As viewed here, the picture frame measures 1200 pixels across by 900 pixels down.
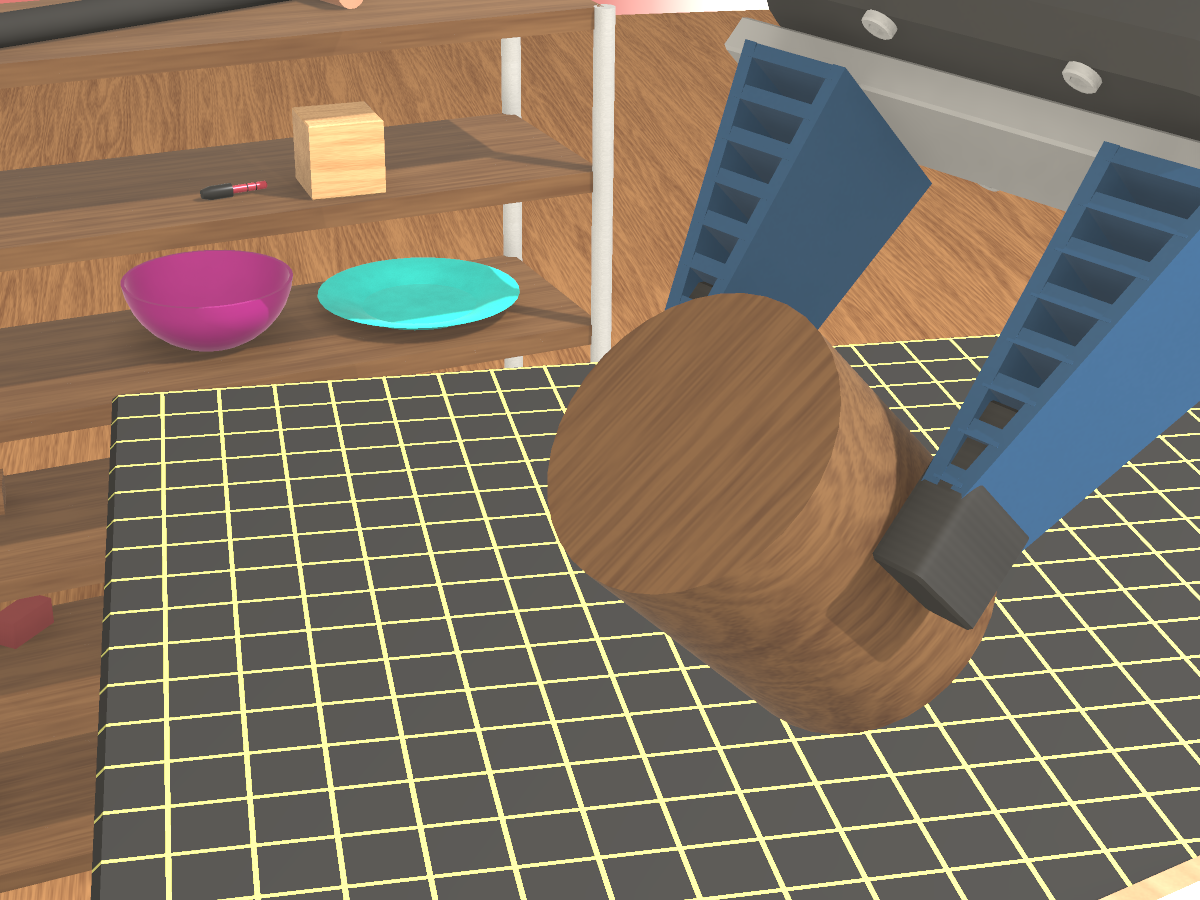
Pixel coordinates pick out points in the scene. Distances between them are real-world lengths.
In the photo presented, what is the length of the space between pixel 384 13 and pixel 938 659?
54.78 inches

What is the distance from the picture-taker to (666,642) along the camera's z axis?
1.545ft

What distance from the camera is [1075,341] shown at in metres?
0.255

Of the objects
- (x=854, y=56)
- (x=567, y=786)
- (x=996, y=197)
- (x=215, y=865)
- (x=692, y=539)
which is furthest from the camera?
(x=996, y=197)

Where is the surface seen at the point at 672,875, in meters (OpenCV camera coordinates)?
(0.014, 0.083, 0.390)

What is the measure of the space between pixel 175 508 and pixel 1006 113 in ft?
1.045

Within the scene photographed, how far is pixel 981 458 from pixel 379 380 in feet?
1.259

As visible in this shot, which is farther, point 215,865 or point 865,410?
point 215,865

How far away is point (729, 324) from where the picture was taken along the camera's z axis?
25.6 centimetres

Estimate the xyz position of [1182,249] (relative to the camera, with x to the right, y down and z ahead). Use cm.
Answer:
(6.9, -2.4, 23.8)

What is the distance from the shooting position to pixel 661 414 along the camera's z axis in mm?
256

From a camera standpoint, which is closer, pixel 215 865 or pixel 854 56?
pixel 854 56

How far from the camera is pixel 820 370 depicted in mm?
245

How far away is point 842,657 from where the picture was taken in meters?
0.259

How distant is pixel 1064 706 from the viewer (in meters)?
0.447

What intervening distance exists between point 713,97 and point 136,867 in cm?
375.6

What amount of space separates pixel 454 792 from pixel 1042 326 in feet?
0.669

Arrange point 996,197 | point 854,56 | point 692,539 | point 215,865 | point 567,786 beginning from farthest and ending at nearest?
1. point 996,197
2. point 567,786
3. point 215,865
4. point 854,56
5. point 692,539

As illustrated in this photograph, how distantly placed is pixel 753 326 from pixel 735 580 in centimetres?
3.5

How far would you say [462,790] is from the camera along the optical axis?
0.415m

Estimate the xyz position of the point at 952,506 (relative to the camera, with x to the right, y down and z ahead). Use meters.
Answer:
(0.043, 0.007, 0.245)

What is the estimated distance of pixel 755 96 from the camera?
28.9cm
